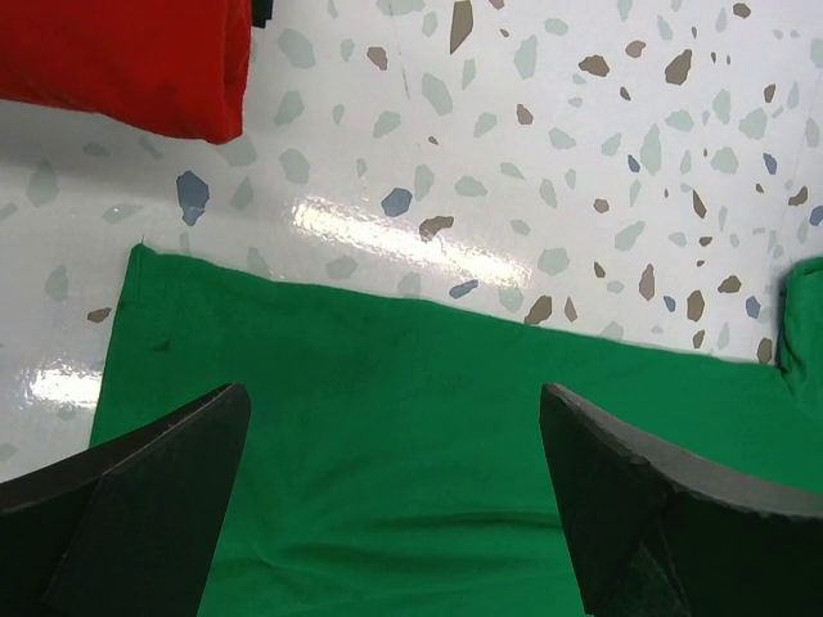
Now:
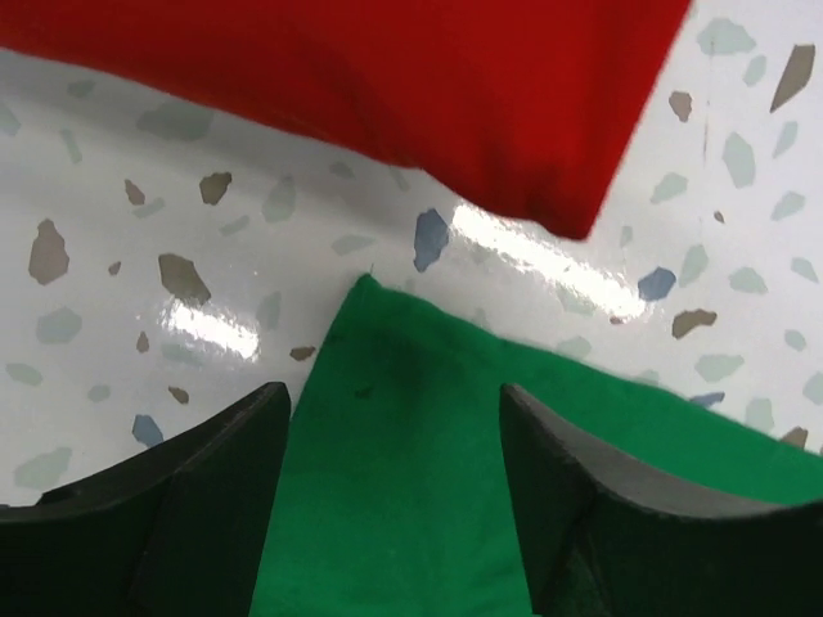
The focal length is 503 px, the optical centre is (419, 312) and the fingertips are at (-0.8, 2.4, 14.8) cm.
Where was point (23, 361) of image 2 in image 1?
out of view
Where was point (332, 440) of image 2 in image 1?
[145, 390]
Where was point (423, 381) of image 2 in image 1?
[215, 322]
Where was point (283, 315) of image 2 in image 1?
[72, 286]
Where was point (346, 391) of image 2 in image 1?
[146, 347]
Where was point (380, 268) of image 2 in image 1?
[154, 229]
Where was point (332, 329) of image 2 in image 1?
[123, 293]
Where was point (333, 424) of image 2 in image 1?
[143, 376]
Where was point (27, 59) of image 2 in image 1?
out of view
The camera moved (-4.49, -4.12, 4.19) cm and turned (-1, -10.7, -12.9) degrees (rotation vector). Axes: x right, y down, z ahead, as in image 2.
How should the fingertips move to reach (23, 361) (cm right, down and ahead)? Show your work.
In image 1: out of view, so can't triangulate
Depth by eye ≈ 16.6 cm
Right of the camera ≈ -13.3 cm
Down from the camera ≈ 1.7 cm
From the fingertips = (right, down, depth) - fingertips = (-13.3, 1.7, 16.6) - (-0.8, 2.4, 14.8) = (-12.5, -0.7, 1.8) cm
If I closed now, would that point be between the fingertips? no
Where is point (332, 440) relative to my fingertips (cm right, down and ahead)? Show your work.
In image 1: (145, 390)
Lens distortion: small
With the camera's turn undone = (145, 390) rotated by (1, 10.7, 12.9) degrees = (248, 327)
Disparity in y = 327 - 440 = -113 px
Pixels from centre = 327 - 312 = 15 px
Depth = (focal length · move down - pixels from centre · move ahead) / disparity = (503 · (-4.12) - 15 · 4.19) / (-113) = (-2072.36 - 62.85) / (-113) = -2135.21 / (-113) = 18.9 cm
Right of the camera = (x - centre x) · depth / focal length = (332 - 419) · 18.9 / 503 = -3.3 cm
Down from the camera = (y - centre y) · depth / focal length = (440 - 312) · 18.9 / 503 = 4.8 cm
From the fingertips = (right, down, depth) - fingertips = (-3.3, 4.8, 18.9) - (-0.8, 2.4, 14.8) = (-2.5, 2.4, 4.1) cm
If I closed now, would that point be between the fingertips? no
